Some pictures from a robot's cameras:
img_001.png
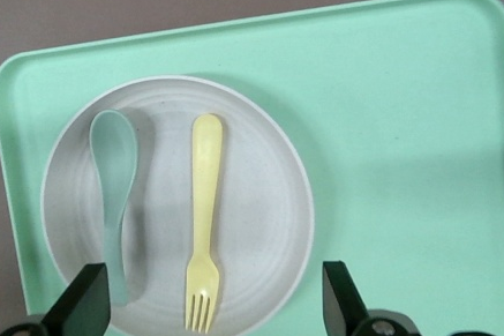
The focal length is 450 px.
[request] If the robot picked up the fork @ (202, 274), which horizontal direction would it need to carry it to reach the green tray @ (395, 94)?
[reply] Right.
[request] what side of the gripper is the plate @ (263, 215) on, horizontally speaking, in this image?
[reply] Right.
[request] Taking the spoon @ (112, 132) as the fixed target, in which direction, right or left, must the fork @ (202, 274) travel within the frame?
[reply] Left.
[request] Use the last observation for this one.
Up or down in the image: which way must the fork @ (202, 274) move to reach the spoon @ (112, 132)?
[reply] Up.
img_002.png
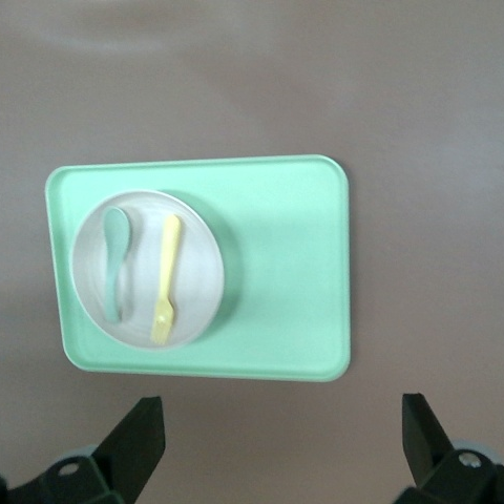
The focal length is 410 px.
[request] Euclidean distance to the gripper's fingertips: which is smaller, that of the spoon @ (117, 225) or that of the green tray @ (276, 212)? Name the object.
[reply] The green tray.
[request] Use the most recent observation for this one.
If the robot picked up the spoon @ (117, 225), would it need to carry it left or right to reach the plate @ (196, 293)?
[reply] Right.
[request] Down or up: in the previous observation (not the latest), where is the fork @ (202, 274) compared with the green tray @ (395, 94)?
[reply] Down.
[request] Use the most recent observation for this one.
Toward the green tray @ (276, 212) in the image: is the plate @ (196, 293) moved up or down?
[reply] Up.
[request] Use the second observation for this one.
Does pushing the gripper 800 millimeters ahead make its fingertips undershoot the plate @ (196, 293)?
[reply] Nope.
